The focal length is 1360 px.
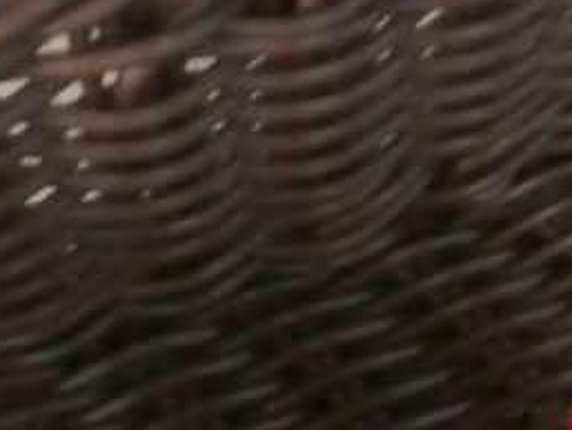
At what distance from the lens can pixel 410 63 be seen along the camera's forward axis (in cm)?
18.0

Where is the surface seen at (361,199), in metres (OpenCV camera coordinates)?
(0.011, -0.002, 0.197)

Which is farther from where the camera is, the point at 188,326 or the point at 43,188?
the point at 188,326

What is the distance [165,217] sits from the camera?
0.590 feet

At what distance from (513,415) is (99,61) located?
8.3 centimetres

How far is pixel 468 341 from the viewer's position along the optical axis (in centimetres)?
19.9

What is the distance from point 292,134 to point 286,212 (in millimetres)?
17

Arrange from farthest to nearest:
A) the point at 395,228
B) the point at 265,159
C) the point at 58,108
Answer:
the point at 395,228 > the point at 265,159 > the point at 58,108

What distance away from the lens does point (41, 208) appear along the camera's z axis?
0.552ft

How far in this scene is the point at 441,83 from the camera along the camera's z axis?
0.611 ft

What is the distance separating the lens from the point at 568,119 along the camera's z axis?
207 millimetres

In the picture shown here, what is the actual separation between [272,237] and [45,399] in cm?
3.8

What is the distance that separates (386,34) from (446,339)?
50mm

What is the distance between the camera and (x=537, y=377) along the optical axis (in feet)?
0.652

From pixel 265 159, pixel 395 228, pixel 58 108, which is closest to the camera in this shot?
pixel 58 108

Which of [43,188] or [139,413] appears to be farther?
[139,413]

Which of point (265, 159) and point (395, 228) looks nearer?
point (265, 159)

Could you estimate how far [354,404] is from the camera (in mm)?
192

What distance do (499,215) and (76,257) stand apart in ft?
0.219

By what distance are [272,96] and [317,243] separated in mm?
32

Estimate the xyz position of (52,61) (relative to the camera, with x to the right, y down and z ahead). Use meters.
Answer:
(-0.025, -0.016, 0.150)

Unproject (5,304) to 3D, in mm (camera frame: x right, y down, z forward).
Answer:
(-36, 12, 179)

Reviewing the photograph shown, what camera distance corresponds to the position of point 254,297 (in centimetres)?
19.5
